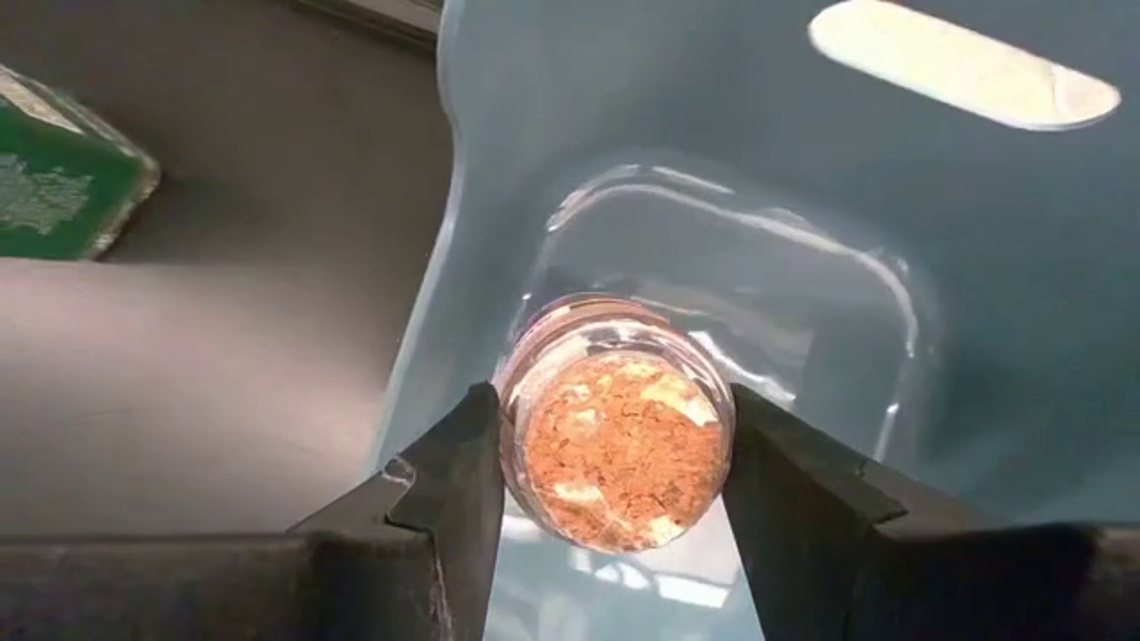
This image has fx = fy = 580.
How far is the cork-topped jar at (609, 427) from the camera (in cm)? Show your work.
True size ≈ 3.9 cm
Edges: (539, 522), (680, 334)
Size in the image = sqrt((680 - 539)^2 + (522 - 334)^2) = 235 px
Depth = focal length * true size / size in the image = 580 * 3.9 / 235 = 9.6 cm
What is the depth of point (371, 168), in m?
0.21
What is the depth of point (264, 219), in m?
0.20
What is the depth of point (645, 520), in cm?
9.3
